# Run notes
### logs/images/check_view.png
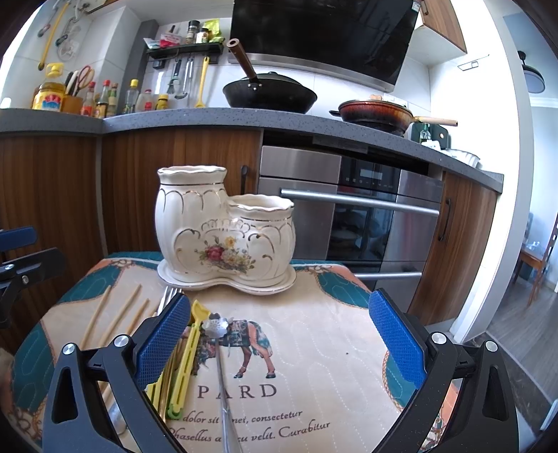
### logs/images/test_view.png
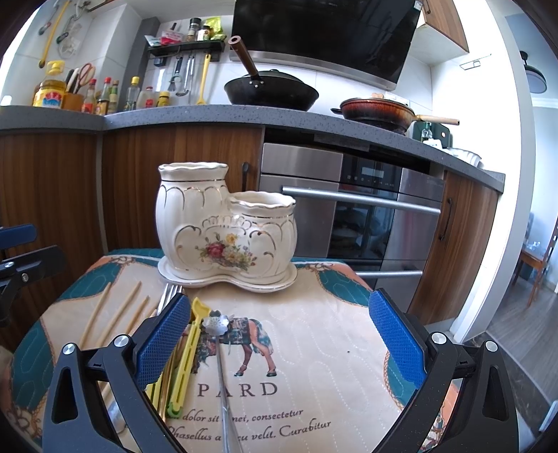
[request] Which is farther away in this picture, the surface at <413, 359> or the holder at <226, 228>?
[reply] the holder at <226, 228>
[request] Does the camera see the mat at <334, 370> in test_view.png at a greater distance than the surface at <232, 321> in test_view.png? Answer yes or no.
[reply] no
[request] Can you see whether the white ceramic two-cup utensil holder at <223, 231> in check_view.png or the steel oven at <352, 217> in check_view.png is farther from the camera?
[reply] the steel oven
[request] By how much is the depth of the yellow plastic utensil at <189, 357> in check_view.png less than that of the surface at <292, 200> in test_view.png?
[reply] 10.7 cm
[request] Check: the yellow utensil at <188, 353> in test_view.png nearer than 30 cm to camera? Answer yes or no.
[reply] yes
